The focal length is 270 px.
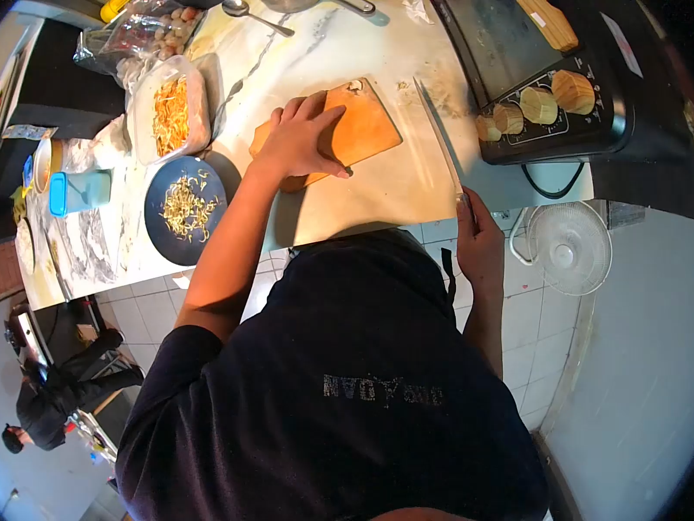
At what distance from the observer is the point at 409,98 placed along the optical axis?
15.19 inches

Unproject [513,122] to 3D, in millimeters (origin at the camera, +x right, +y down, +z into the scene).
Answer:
(213, -173, 255)

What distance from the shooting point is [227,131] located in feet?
1.349

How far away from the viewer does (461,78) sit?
1.206ft

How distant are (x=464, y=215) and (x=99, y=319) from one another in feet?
9.040

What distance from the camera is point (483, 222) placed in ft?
1.072

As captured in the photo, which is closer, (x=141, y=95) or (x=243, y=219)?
(x=243, y=219)

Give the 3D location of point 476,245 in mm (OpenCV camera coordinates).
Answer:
(171, -20, 324)

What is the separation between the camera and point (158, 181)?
15.47 inches

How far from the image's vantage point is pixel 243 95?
0.393 metres

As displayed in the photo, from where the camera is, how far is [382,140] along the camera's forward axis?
0.397m

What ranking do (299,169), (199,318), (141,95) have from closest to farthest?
(199,318)
(299,169)
(141,95)

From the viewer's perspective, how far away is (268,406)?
25.2cm

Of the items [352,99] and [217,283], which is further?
[352,99]

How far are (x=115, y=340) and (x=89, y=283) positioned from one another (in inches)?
73.98

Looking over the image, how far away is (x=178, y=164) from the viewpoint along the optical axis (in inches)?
15.38

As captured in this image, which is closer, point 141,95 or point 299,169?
point 299,169

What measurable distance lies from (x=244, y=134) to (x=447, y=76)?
38.1 centimetres

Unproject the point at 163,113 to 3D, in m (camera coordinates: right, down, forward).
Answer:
(-0.348, -0.293, 0.368)

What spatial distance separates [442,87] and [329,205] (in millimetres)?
301

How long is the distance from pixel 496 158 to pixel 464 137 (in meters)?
0.072

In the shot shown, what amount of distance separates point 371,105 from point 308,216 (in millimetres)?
218

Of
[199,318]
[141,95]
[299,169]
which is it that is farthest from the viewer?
[141,95]
